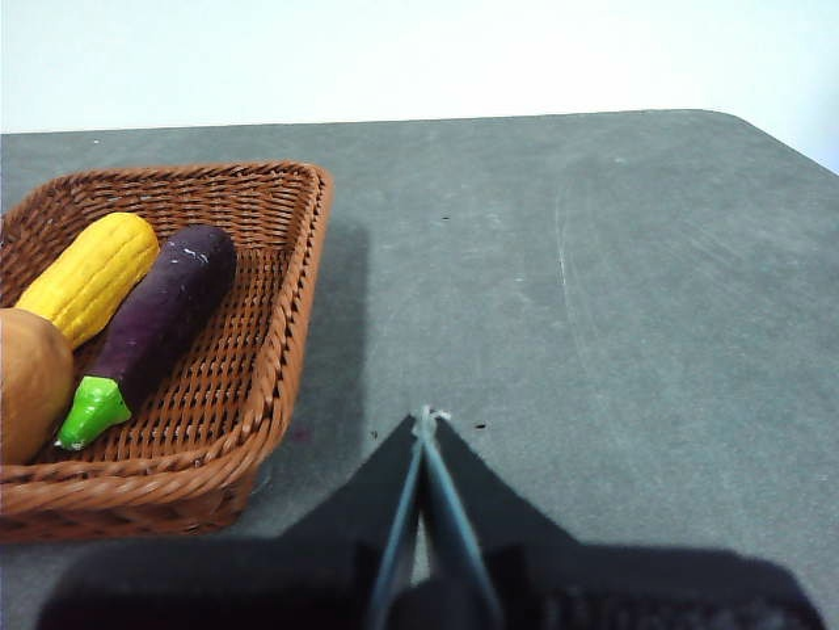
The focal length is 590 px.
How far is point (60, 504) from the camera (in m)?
0.18
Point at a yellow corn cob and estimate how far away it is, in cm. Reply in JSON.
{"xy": [80, 292], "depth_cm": 31.2}
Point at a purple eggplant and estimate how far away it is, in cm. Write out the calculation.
Location: (167, 309)
Opposite edges: (113, 319), (175, 362)
Size in pixels = √((175 − 113)² + (362 − 319)²) = 75 px
True size ≈ 3.6 cm
Distance from the camera = focal length × true size ÷ size in pixels = 590 × 3.6 ÷ 75 = 28.3 cm
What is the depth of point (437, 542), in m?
0.11
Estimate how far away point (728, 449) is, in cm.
28.2
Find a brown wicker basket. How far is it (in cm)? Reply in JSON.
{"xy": [173, 471], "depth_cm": 19.1}
